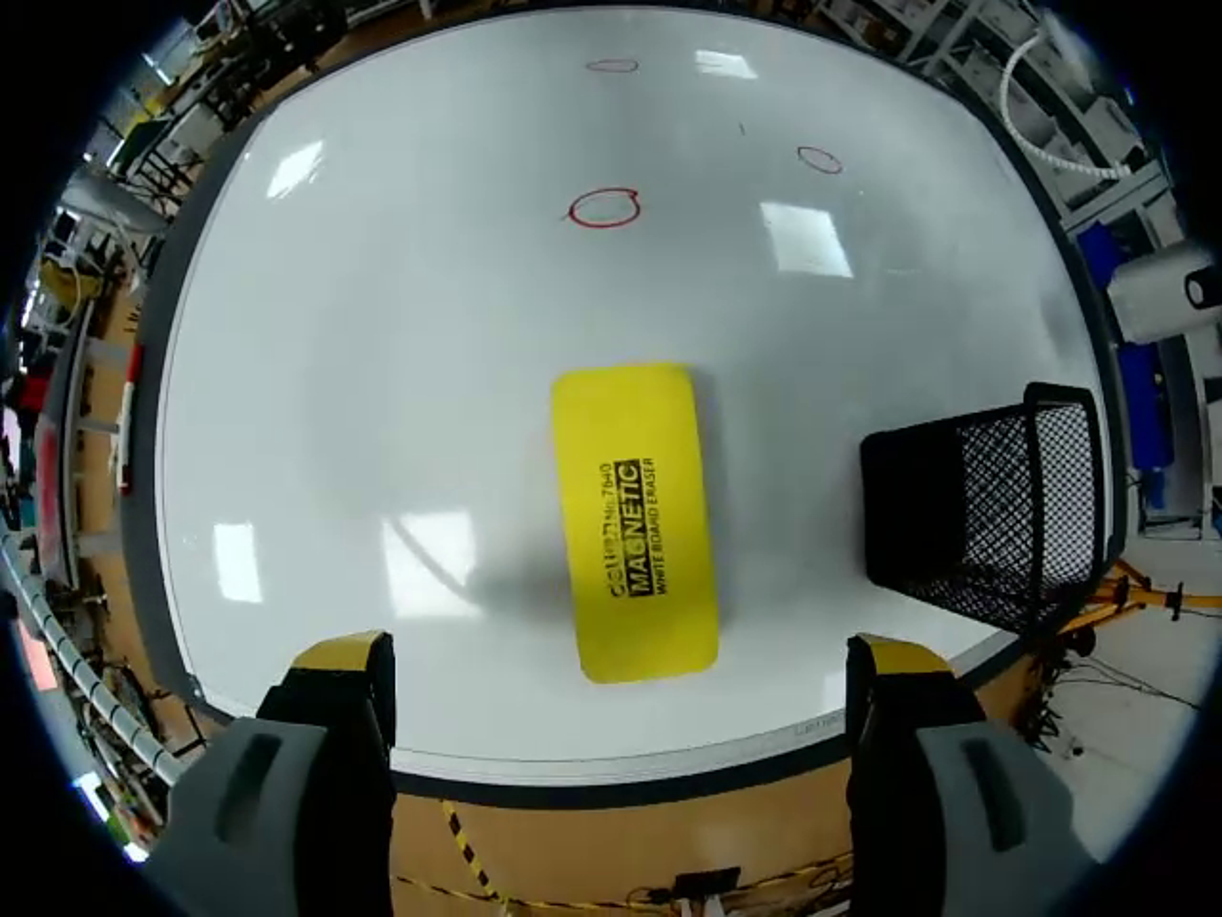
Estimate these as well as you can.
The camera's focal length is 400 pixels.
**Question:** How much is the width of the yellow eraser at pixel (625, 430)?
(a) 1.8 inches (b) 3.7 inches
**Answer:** a

